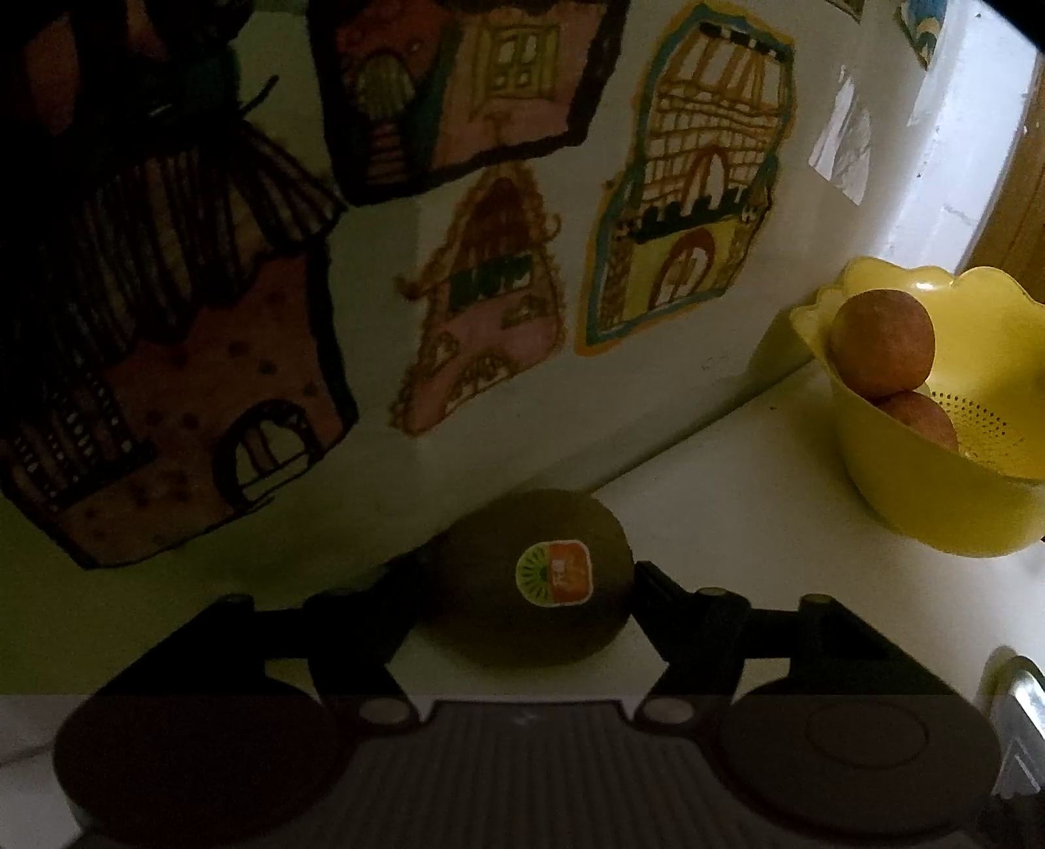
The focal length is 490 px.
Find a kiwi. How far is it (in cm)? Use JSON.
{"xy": [506, 603], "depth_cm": 12.4}
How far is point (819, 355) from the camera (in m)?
0.202
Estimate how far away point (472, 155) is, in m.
0.070
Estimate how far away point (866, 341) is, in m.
0.192
